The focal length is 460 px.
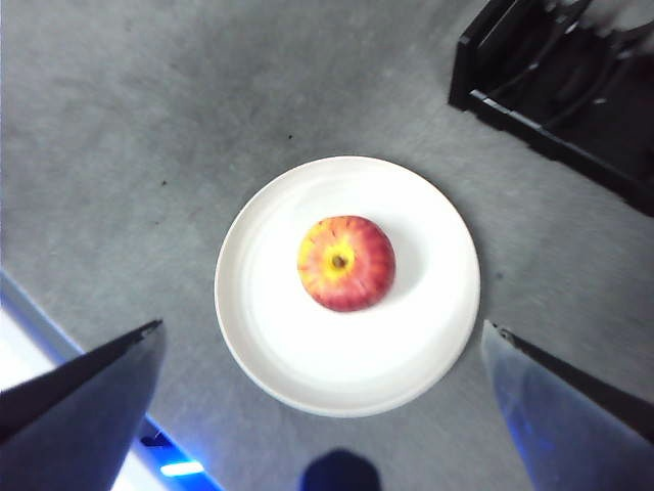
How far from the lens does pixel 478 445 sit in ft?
0.257

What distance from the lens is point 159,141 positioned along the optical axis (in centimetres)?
43.4

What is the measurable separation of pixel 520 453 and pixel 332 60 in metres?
0.421

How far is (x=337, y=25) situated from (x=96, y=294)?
331 millimetres

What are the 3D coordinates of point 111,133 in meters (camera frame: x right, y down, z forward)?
(-0.214, -0.106, 0.443)

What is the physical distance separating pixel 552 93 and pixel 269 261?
0.890 ft

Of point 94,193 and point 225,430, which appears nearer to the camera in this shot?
point 225,430

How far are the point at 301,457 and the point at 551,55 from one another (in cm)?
37.5

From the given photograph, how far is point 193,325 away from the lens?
1.244 feet

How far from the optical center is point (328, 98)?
16.69 inches

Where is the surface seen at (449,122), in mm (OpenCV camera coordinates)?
(99, -106, 401)

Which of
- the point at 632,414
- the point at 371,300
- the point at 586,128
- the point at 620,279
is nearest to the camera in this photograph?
the point at 632,414

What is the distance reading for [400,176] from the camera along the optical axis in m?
0.368

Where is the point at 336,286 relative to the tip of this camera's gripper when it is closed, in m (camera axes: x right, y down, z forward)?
(0.001, 0.003, 0.179)

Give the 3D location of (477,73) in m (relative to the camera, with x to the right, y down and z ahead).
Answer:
(0.113, -0.135, 0.367)

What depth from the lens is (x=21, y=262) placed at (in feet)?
1.367

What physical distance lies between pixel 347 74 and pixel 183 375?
0.300 meters

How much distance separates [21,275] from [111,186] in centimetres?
11.1

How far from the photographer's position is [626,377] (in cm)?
32.6

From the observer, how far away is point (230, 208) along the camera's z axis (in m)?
0.406

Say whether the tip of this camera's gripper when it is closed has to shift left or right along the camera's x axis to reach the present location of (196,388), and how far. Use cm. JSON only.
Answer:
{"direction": "left", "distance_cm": 2.7}

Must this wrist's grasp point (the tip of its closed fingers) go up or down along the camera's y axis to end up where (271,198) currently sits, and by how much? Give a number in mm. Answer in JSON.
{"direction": "up", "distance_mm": 63}

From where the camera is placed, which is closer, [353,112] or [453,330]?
[453,330]

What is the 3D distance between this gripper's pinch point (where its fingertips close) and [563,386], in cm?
6.8

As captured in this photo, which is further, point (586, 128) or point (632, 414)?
point (586, 128)

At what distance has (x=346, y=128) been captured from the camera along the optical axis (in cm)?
41.4

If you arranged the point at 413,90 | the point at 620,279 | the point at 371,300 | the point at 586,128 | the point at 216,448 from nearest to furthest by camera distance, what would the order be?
the point at 216,448, the point at 371,300, the point at 620,279, the point at 586,128, the point at 413,90
